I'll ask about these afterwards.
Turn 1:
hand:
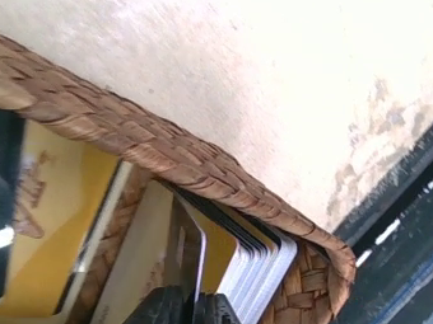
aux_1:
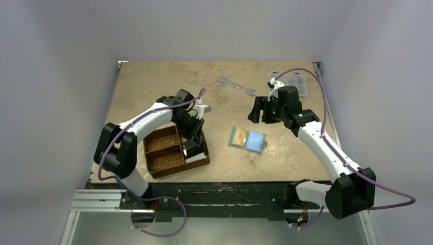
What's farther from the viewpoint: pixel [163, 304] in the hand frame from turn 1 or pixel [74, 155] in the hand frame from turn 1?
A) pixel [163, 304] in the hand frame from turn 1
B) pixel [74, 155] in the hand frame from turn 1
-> B
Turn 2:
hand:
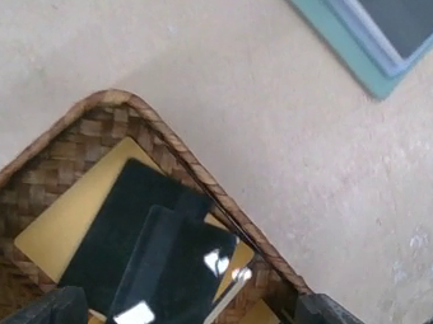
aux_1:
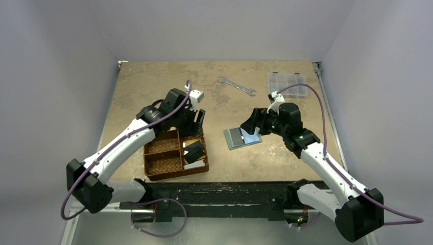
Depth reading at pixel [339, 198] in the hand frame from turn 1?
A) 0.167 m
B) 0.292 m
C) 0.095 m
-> B
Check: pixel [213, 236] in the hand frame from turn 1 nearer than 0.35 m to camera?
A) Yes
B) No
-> A
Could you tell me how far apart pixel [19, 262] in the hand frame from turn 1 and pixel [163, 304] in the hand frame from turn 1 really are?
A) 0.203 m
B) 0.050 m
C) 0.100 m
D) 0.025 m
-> C
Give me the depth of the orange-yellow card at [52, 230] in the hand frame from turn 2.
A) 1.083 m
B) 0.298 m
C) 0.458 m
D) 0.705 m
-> B
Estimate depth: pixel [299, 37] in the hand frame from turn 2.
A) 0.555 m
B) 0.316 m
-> B
